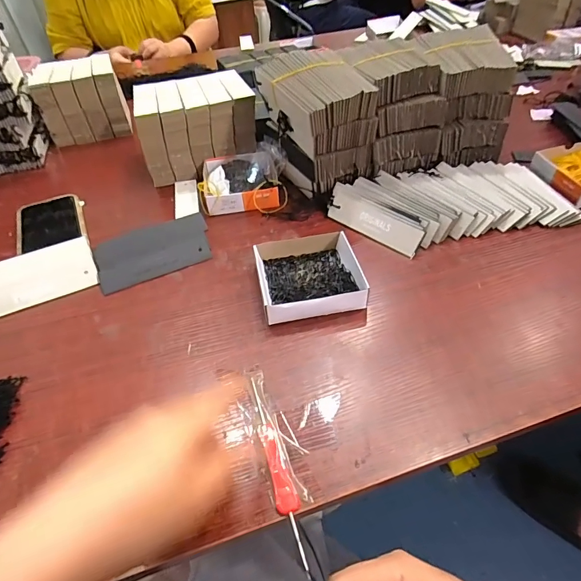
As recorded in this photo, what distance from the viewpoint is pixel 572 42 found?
84.8 centimetres

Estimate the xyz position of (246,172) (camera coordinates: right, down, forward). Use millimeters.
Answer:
(-61, -163, 537)

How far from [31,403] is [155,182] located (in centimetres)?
36.1

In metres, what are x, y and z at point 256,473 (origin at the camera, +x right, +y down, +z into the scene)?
(-0.025, 0.135, 0.284)

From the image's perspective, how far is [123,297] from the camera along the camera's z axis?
16.89 inches

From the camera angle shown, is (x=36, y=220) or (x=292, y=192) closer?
(x=292, y=192)

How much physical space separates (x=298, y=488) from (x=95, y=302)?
294 millimetres

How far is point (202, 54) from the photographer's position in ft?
4.039

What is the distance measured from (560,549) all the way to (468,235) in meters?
0.840

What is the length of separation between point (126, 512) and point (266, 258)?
0.309 metres

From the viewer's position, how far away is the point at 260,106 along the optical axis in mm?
569

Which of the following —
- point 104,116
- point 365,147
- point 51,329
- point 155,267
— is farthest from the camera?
point 104,116

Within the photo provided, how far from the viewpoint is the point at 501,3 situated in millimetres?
1038

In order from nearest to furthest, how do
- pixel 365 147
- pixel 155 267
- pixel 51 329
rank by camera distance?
1. pixel 51 329
2. pixel 155 267
3. pixel 365 147

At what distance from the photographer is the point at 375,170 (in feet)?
1.777

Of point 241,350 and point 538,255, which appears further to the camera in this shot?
point 538,255

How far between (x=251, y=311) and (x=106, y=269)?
7.26 inches

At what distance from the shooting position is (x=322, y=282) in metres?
0.416

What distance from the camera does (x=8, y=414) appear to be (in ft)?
1.077

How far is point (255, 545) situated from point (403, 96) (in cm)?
52.1

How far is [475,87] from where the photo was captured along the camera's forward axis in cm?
49.3

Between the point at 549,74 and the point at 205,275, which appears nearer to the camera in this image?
the point at 205,275

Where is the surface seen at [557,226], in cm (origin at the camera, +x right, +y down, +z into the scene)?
(32.3, -7.7, 46.7)
